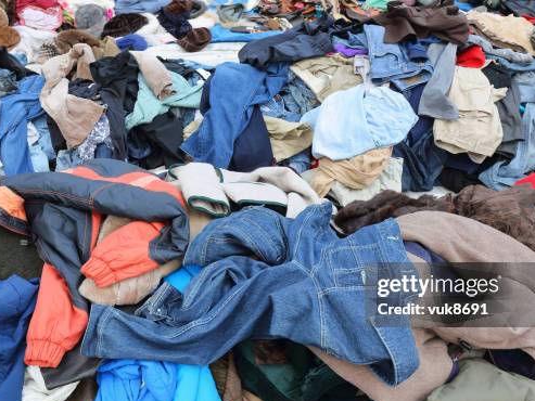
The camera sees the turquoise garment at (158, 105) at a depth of 210 centimeters.
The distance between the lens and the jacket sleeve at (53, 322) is 120 centimeters.
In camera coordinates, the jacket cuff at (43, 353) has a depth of 117 centimeters.
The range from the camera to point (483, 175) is 214 centimeters.
